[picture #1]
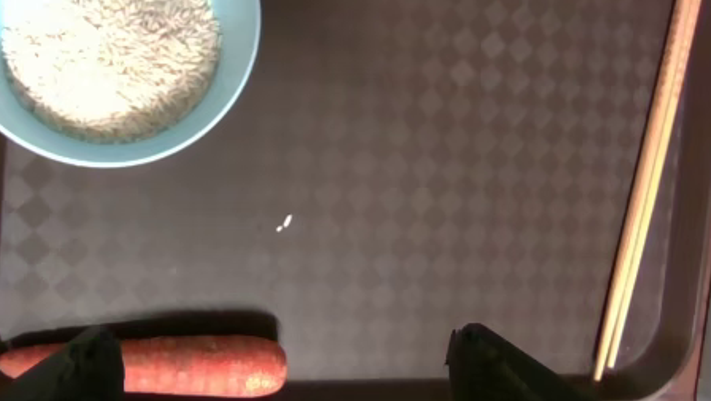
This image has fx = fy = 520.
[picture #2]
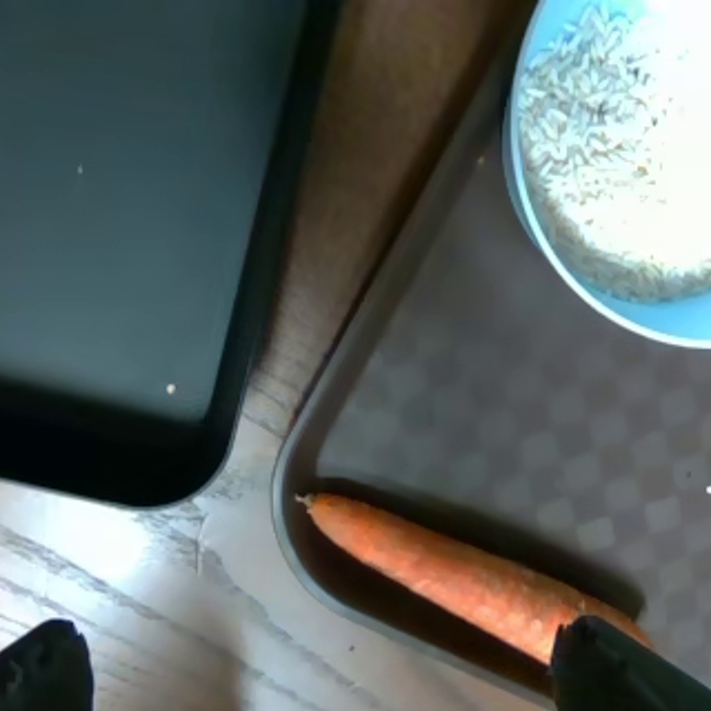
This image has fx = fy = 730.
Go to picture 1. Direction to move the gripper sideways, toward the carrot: left.
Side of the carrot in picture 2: right.
